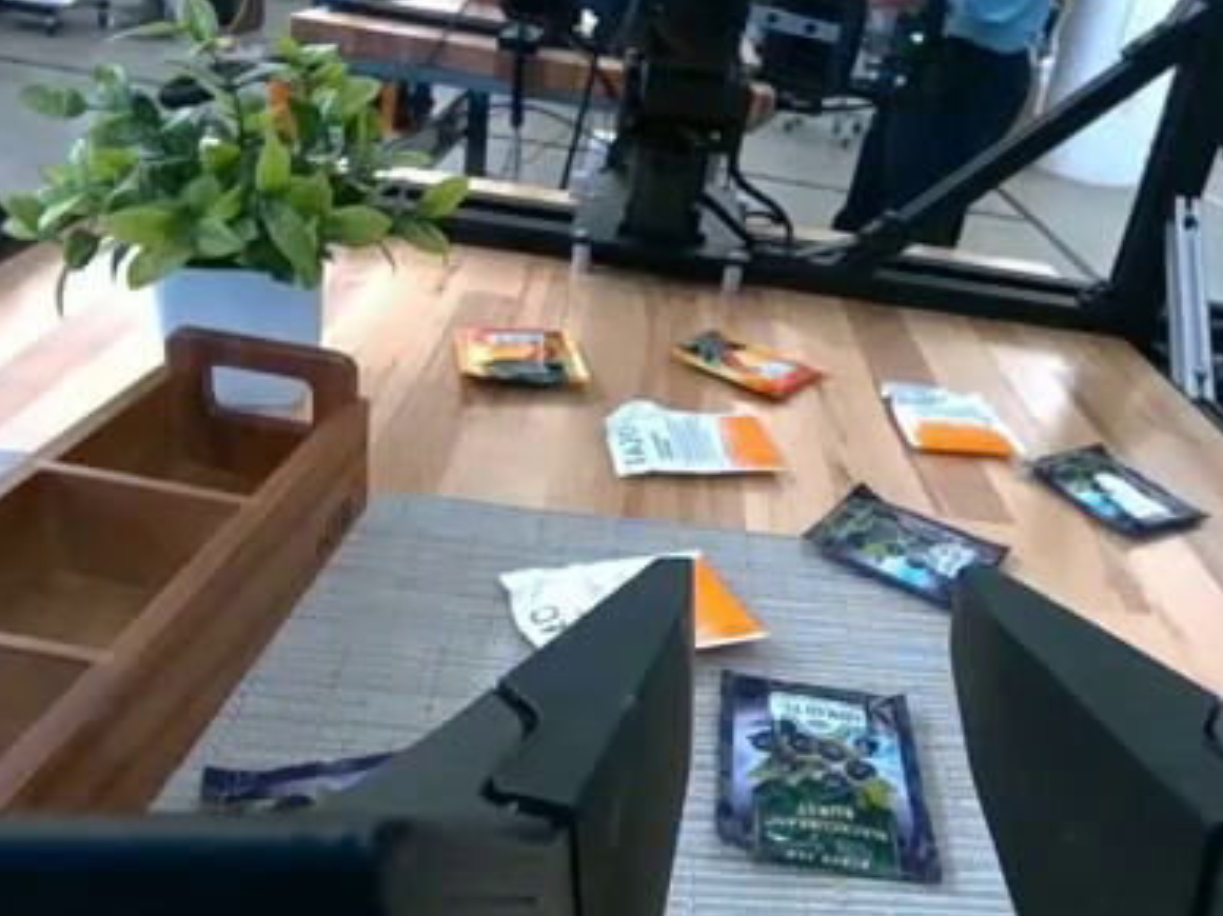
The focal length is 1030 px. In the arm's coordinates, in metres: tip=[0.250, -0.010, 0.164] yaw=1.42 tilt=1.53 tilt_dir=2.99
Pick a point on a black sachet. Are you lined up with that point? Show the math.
Black sachet: pixel (829, 772)
Spot straight below the gripper: below the picture
Offset right in the picture ≈ 0.036 m
Offset up in the picture ≈ 0.161 m
Picture right, in the arm's axes = (cos(yaw), sin(yaw)) = (cos(1.42), sin(1.42)) = (0.150, 0.989)
Picture up, in the arm's axes = (-sin(yaw), cos(yaw)) = (-0.989, 0.150)
Move = offset right × picture right + offset up × picture up = 0.036 × (0.150, 0.989) + 0.161 × (-0.989, 0.150) = (-0.154, 0.060) m
Goal = tip + move = (0.250, -0.010) + (-0.154, 0.060) = (0.096, 0.050) m
Length of the move = √((-0.154)² + 0.060²) = 0.165 m
Lined up (within 0.02 m)? 0.165 ≥ 0.02, so no
